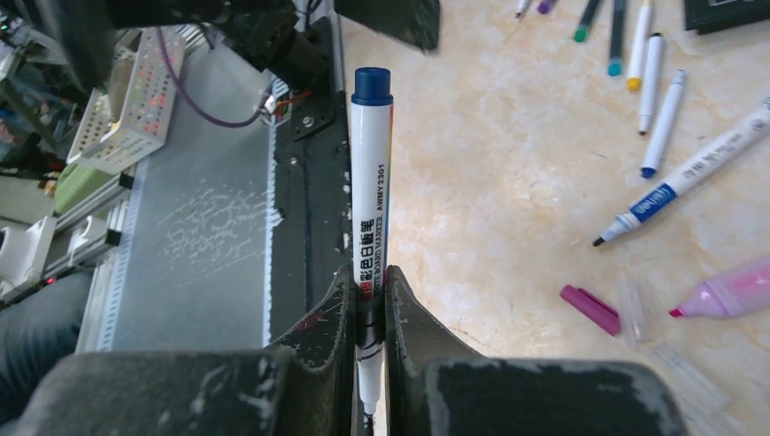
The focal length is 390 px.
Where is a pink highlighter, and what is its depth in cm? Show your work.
Pixel: (734, 294)
Edge pixels: (716, 276), (731, 317)
Size in pixels = √((731 - 716)² + (317 - 276)²) = 44 px
Actual size ≈ 2.3 cm
Distance = focal length · actual size / size in pixels = 390 · 2.3 / 44 = 20.4 cm
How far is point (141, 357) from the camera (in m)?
0.034
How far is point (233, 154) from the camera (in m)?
0.588
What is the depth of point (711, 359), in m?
0.225
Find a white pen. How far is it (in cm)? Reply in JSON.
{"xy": [664, 122], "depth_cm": 27.3}
